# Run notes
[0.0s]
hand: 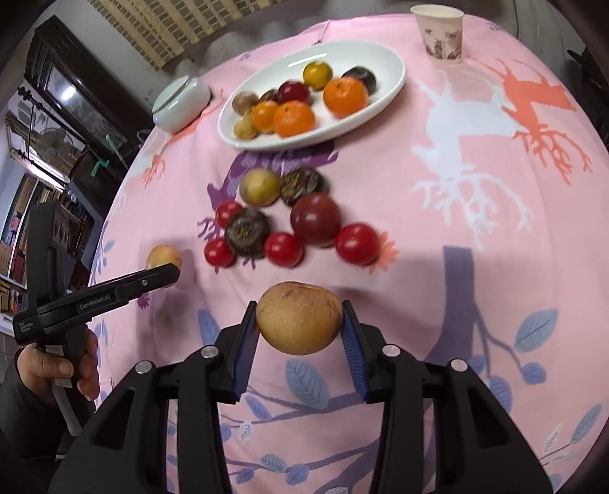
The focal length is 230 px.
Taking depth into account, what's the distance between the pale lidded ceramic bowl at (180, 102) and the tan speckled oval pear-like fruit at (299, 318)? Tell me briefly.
I'd say 46.9 cm.
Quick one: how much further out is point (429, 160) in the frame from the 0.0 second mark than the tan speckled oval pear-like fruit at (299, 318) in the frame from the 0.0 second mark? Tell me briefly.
Point (429, 160) in the frame from the 0.0 second mark sits 7.7 cm further back.
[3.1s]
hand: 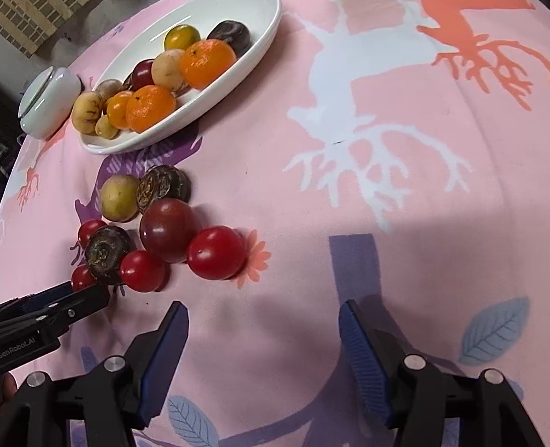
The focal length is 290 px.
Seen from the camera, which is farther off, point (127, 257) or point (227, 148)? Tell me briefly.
It would be point (227, 148).
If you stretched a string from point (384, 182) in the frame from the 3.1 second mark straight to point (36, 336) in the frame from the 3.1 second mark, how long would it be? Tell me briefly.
~21.5 cm
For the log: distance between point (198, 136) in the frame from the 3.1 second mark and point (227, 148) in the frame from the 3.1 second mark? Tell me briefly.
Estimated: 3.6 cm.
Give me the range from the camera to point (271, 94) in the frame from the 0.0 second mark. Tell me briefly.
It's about 25.7 cm away.
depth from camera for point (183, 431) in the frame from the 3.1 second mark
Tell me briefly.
It's about 13.9 cm away.
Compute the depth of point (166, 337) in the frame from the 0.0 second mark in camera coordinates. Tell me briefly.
22.0 cm or so.
